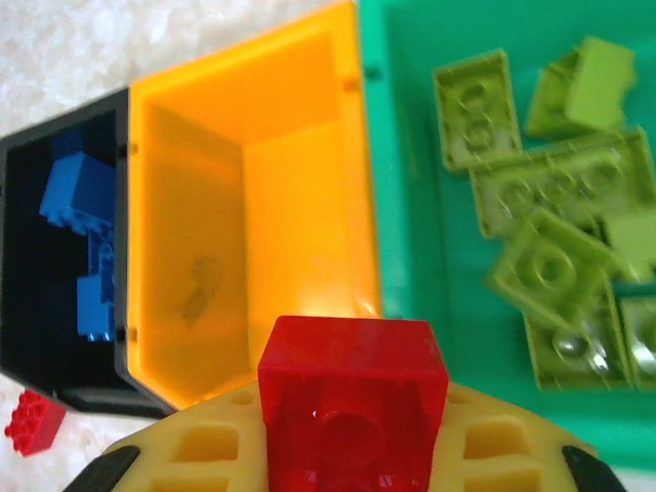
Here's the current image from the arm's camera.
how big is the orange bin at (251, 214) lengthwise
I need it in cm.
17.2
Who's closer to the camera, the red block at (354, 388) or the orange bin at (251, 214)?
red block
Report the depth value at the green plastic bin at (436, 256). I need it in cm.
18.0
